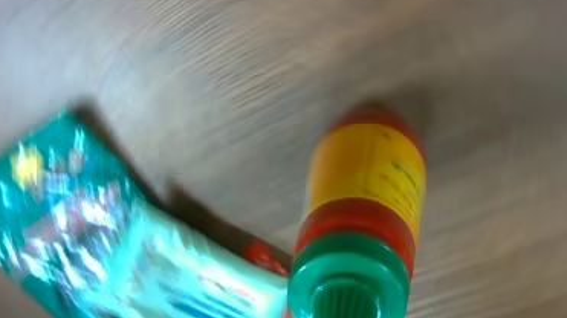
So how far away from us is the surface at (x=498, y=123) in this picture?
Answer: 27.7cm.
So how far away from us is the surface at (x=133, y=176) in this picture?
Answer: 34.2cm.
So how far away from us is the surface at (x=332, y=61) in this picture?
Answer: 28.7cm.
So how far away from us is the surface at (x=16, y=78) in this picture?
Answer: 33.6cm.
So how far away from us is the surface at (x=107, y=16) in this picture?
Answer: 30.7cm.
